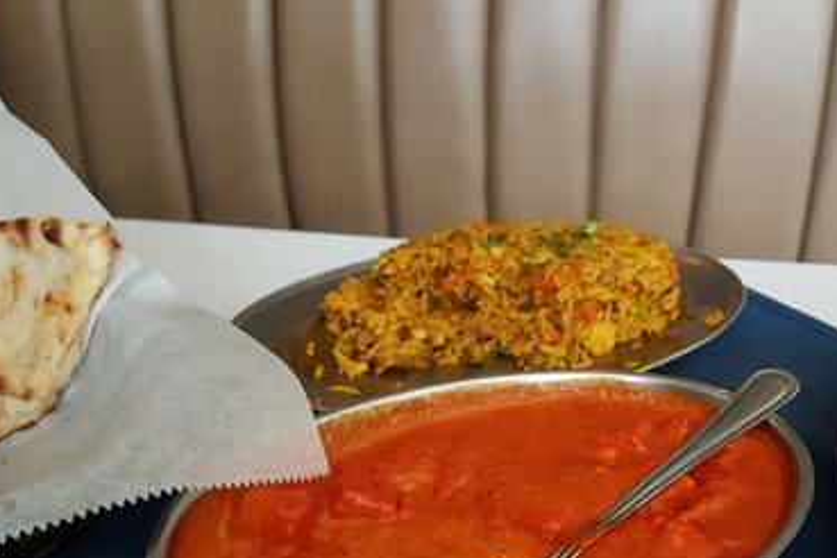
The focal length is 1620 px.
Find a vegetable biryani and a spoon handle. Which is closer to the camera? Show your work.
Vegetable biryani: at (504, 296), depth ≈ 73.5 cm
Spoon handle: at (683, 459), depth ≈ 56.9 cm
Comparison: 56.9 < 73.5
Answer: spoon handle
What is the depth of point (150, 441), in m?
0.561
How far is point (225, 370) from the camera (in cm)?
59.7
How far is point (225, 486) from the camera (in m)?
0.555
